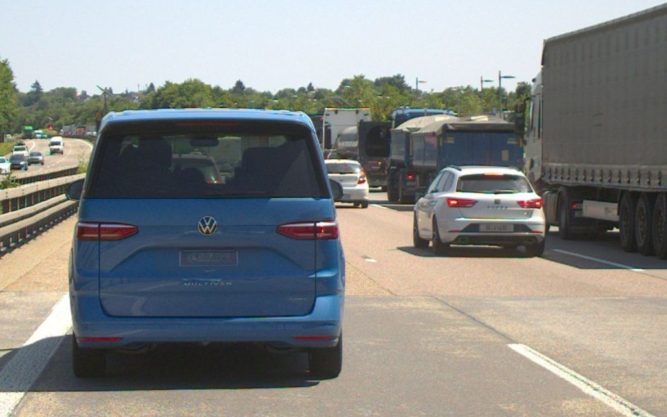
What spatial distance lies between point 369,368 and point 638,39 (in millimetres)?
22820

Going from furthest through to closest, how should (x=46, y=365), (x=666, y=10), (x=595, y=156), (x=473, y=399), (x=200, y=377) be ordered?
(x=595, y=156)
(x=666, y=10)
(x=46, y=365)
(x=200, y=377)
(x=473, y=399)

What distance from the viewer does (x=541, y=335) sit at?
63.4 feet

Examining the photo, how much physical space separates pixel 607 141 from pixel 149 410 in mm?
27661

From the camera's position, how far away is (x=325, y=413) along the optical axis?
1336cm

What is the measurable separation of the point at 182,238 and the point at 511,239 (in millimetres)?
20496

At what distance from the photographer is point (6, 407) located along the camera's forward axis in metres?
13.6

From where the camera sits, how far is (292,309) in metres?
14.4

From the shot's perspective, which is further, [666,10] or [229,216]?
[666,10]

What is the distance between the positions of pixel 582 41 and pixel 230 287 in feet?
97.5

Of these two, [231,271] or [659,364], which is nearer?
[231,271]

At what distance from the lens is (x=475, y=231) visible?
34.4 metres

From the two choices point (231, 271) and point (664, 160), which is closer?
point (231, 271)

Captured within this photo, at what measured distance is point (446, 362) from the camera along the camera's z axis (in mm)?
16726

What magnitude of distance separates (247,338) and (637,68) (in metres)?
24.6

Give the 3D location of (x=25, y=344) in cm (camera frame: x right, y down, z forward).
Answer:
(-253, 111, 1818)

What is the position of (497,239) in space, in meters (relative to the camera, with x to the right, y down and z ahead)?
(2.54, 0.48, 34.66)

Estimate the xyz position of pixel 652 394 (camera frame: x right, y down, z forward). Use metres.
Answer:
(2.07, 1.20, 14.50)

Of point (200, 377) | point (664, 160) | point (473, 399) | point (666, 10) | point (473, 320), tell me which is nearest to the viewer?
point (473, 399)

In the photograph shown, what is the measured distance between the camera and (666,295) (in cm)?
2517

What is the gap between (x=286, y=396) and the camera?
14.3 metres

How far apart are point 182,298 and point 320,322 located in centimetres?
91

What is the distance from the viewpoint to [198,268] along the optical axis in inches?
569
